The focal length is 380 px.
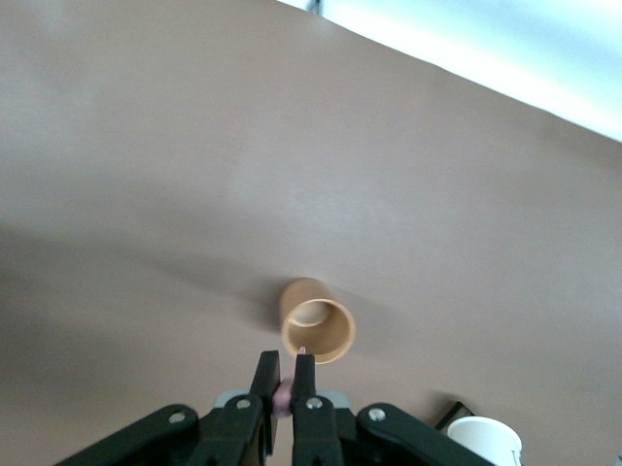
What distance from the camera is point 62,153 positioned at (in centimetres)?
49.7

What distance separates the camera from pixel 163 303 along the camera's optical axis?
0.53 metres

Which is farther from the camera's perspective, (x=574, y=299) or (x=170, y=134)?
(x=574, y=299)

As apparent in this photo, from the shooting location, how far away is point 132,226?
0.52m

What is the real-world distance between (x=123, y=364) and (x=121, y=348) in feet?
0.08

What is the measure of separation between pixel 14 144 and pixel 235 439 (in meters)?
0.57

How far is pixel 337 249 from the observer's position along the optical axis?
21.62 inches

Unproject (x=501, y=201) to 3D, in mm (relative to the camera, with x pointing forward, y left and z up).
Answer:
(570, -286, 51)

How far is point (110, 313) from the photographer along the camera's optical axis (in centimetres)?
52.2

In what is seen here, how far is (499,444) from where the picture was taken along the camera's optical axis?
18.62 inches

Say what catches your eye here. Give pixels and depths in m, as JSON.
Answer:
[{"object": "chopstick", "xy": [283, 399], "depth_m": 0.131}]

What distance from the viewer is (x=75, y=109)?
1.620ft

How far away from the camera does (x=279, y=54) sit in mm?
516

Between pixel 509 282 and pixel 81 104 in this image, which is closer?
pixel 81 104

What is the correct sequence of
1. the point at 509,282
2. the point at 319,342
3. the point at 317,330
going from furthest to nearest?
the point at 509,282 > the point at 317,330 > the point at 319,342

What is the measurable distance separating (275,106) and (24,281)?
417 mm

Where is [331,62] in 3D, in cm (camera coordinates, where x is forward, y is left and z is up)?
(52.5, -2.6, 24.1)

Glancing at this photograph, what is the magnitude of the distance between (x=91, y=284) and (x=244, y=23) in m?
0.41
